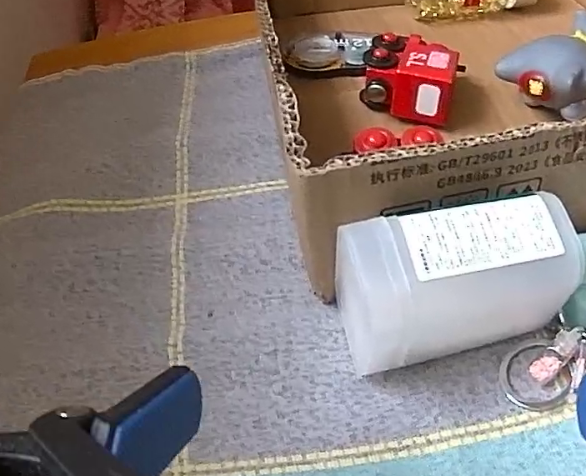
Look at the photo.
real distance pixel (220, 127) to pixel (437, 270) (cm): 19.9
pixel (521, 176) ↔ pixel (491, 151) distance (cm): 2.2
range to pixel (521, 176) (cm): 23.2
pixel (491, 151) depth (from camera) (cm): 21.9
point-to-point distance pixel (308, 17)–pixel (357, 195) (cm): 24.4
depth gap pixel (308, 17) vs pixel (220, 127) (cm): 6.2
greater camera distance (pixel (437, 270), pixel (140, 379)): pixel (140, 379)
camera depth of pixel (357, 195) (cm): 22.3
